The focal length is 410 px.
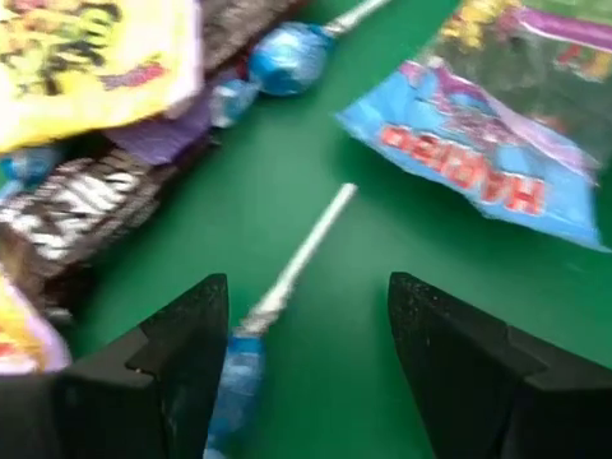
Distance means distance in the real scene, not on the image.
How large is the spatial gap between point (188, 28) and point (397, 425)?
4.66 inches

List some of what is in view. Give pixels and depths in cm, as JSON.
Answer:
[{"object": "blue packet", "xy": [487, 152], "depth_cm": 11.9}, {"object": "blue-wrapped lollipop", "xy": [241, 370], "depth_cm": 10.9}]

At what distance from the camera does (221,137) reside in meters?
0.13

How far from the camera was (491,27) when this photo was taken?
13.0 cm

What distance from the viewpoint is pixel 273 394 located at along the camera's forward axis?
114 mm

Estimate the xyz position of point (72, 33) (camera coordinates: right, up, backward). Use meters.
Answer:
(-0.063, 0.053, -0.105)

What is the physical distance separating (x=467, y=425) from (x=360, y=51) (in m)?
0.11

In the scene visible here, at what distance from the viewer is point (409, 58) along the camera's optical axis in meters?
0.14

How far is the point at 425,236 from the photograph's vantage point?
125 millimetres

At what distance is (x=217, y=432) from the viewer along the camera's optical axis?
0.356 feet

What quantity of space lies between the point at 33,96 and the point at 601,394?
130 millimetres

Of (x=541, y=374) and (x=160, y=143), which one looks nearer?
(x=541, y=374)

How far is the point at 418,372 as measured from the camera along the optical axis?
93 mm

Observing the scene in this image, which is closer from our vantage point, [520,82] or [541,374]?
[541,374]

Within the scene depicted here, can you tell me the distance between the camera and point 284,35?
0.392 feet

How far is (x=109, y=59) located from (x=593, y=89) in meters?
0.12

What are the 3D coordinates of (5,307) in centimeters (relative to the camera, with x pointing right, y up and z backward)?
(-8.1, -2.1, -10.5)
